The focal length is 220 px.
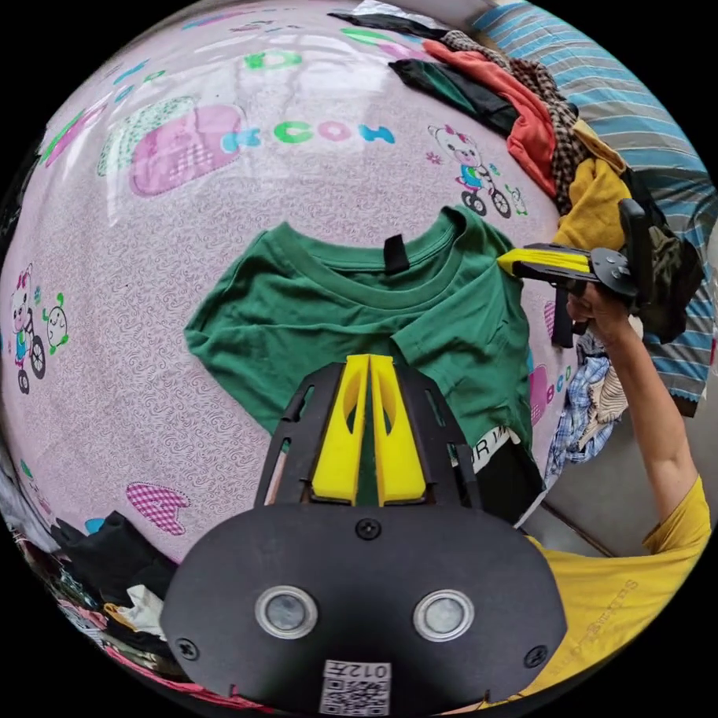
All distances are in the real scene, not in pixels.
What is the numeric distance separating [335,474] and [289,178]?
0.219m

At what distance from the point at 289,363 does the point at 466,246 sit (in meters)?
0.224

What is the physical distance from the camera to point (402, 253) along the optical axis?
184 mm

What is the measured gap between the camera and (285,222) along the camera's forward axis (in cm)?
14.9

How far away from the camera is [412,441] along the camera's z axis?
76 mm

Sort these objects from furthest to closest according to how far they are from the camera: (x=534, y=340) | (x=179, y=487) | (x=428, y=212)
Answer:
(x=534, y=340)
(x=428, y=212)
(x=179, y=487)

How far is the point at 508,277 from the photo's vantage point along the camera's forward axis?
0.748 ft

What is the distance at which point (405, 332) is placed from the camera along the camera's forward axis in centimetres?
18.9

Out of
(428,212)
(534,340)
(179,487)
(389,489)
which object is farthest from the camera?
(534,340)

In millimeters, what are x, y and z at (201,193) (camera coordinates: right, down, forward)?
(-133, -139, 126)

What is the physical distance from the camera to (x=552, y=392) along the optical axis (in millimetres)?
341

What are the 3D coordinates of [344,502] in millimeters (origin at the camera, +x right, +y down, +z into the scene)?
(-5, 44, 60)

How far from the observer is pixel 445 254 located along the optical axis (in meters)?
0.206

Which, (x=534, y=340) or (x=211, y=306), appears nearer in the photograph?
(x=211, y=306)

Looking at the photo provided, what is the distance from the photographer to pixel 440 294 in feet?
0.691

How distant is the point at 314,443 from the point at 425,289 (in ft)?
0.596

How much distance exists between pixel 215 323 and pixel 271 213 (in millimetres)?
100

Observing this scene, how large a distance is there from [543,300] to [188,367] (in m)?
0.487

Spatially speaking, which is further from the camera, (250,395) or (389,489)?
(250,395)

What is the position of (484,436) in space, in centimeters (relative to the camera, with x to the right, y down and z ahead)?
(17.4, 10.7, 26.5)

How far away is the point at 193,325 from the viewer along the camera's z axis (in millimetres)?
140

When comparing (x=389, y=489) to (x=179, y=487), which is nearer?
(x=389, y=489)

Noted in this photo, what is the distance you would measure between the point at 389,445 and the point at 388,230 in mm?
189
